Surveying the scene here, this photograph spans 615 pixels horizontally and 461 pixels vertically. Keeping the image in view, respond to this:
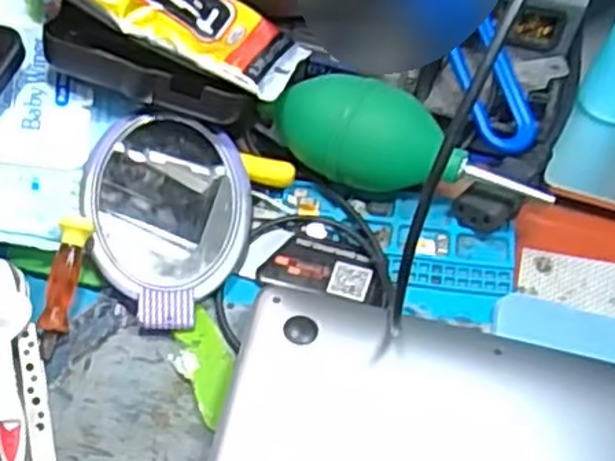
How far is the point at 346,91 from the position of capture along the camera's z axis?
0.396m

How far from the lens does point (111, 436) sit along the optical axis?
0.336 m

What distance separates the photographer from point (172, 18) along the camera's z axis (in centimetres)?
40.4

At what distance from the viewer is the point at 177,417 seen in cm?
34.5

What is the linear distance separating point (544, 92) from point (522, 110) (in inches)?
1.43

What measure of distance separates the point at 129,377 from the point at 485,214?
0.181 meters

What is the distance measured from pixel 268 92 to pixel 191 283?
9.7 cm

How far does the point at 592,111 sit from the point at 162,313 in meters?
0.246

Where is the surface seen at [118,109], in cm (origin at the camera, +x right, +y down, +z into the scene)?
(-10.0, -6.3, 42.4)

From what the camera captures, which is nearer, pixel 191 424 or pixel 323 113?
pixel 191 424

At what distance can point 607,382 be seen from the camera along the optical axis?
363mm

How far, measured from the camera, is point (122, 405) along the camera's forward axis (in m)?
0.345

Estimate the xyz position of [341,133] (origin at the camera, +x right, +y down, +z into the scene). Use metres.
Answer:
(0.013, -0.043, 0.391)

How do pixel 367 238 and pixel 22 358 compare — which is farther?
pixel 367 238

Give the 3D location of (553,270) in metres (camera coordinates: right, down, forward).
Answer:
(0.113, 0.021, 0.411)

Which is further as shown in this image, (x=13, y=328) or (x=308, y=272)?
(x=308, y=272)

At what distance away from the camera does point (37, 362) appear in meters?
0.346

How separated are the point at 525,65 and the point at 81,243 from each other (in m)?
0.255

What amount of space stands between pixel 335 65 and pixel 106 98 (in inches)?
4.76

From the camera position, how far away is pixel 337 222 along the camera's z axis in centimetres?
40.8

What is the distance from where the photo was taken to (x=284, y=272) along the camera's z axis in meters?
0.390
